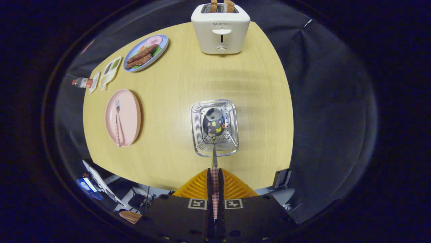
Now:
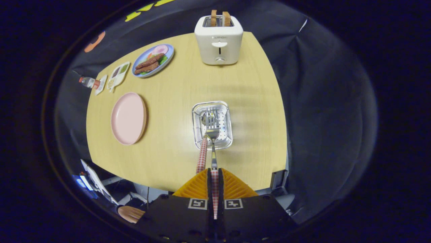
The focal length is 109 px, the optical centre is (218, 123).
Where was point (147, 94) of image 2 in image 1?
[140, 89]
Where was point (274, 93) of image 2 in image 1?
[282, 87]
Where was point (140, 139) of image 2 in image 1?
[137, 138]
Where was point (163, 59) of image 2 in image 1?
[157, 51]
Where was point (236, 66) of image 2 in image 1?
[240, 55]
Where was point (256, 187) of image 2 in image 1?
[258, 186]
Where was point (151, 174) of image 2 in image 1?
[151, 173]
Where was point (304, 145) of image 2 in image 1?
[306, 140]
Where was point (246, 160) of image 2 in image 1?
[249, 159]
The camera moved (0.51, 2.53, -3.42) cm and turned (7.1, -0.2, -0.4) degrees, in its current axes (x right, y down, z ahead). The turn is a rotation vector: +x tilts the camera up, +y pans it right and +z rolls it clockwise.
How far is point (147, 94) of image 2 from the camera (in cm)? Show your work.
Same point in image 1: (140, 89)
Lens distortion: too large to triangulate
Estimated depth ≈ 32.4 cm
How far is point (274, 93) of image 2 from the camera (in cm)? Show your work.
Same point in image 1: (282, 87)
Lens distortion: too large to triangulate
Estimated depth ≈ 32.1 cm
